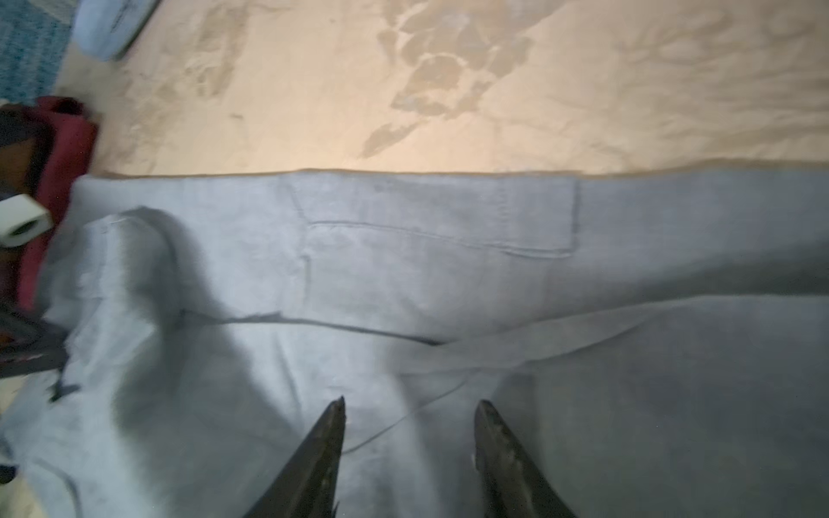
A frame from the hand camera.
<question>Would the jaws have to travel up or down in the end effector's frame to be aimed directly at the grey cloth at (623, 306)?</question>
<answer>up</answer>
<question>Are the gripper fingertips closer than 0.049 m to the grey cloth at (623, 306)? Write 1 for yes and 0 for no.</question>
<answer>0</answer>
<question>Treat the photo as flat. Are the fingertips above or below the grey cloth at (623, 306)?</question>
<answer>below</answer>
